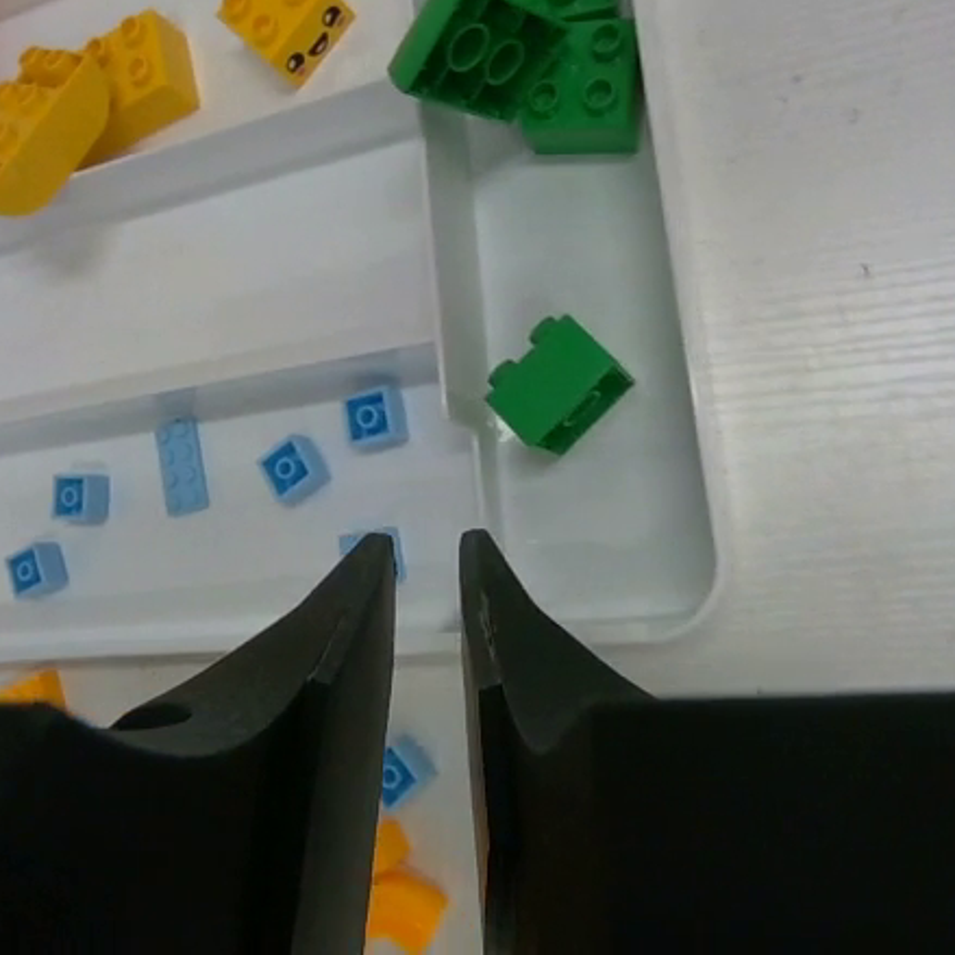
Moving your eyes upward from the bottom of the picture, which do you hit first: the orange curved lego near [405, 901] or the blue brick near [179, 444]?
The orange curved lego.

If the orange curved lego near [405, 901] is towed to the right on screen, is it being pulled toward the green plastic brick near [562, 388]?
Yes.

If the green plastic brick near [562, 388] drifted to the right in the image, would it gain clearance from the orange curved lego near [405, 901]?
Yes.

If the photo is cropped starting at the upper edge, would the orange curved lego near [405, 901] be removed before the green plastic brick near [562, 388]?
No.

Which vertical rule-of-thirds line is the blue brick near [179, 444] farther from: right or left?
Right.

